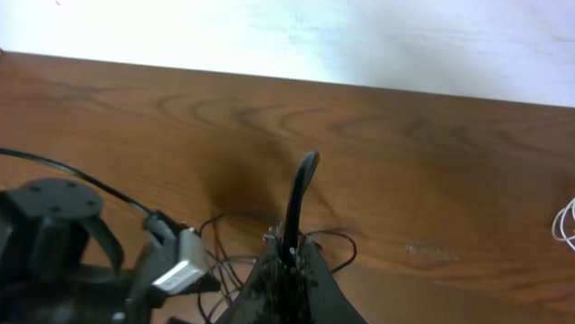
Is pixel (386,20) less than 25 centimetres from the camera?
No
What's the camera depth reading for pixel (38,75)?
75.8 centimetres
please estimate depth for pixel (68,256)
23.3 centimetres
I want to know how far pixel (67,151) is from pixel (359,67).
65.3 centimetres
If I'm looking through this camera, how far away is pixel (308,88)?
63.2 centimetres
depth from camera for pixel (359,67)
56.2 centimetres
